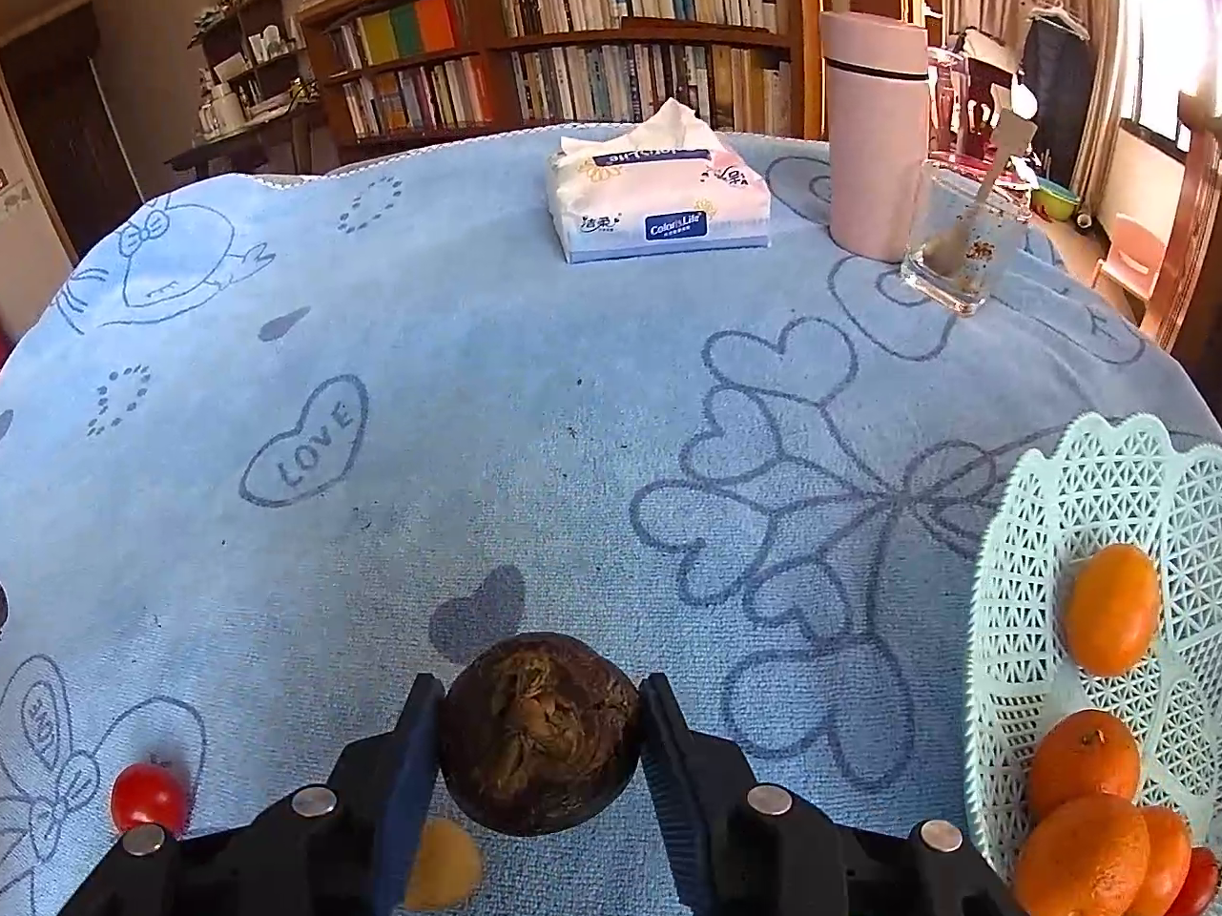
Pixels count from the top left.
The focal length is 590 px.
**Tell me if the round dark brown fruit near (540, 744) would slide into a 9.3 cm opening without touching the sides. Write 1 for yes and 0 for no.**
1

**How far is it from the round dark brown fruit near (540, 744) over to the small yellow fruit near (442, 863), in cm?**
5.5

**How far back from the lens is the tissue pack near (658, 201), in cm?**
28.3

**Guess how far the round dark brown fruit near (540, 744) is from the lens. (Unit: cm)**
10.2

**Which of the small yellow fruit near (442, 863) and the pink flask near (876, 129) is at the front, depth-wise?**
small yellow fruit

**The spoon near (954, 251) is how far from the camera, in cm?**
24.3

